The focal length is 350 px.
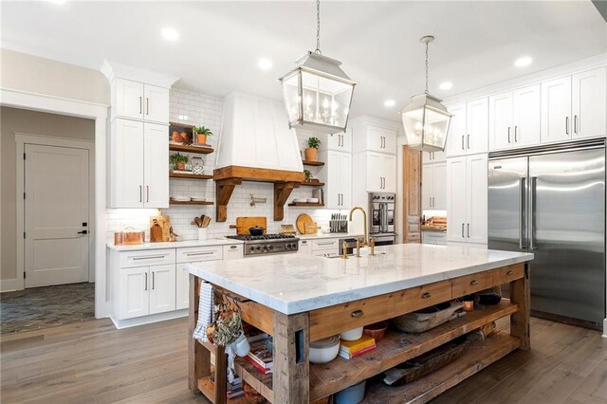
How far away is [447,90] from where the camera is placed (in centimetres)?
496

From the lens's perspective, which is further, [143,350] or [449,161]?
[449,161]

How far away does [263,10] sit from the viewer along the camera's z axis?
9.78 feet

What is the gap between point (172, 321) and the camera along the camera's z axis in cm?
422

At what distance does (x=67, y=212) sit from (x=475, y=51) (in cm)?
680

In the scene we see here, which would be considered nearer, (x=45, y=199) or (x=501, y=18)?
(x=501, y=18)

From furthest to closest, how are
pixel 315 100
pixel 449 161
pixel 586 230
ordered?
pixel 449 161, pixel 586 230, pixel 315 100

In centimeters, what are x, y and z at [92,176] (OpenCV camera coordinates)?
(-388, -46, 638)

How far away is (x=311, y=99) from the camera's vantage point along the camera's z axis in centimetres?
231

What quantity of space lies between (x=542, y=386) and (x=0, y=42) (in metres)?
5.93

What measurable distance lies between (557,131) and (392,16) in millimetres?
2592

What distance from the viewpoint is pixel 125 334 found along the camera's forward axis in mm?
3752

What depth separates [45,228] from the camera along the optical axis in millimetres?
6000

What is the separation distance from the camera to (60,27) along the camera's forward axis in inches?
131

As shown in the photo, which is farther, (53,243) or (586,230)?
(53,243)

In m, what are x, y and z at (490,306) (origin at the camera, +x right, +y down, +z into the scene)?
(1.68, 0.94, 3.12)

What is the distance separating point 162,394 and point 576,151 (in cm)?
481

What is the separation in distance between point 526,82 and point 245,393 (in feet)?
15.6

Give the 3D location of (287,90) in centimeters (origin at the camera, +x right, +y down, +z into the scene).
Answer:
(-11, -76, 237)

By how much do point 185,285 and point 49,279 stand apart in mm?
3403

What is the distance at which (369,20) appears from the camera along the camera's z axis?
3137mm

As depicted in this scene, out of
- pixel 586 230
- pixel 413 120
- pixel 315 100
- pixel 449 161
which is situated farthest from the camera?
pixel 449 161

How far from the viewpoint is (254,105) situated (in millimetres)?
5191
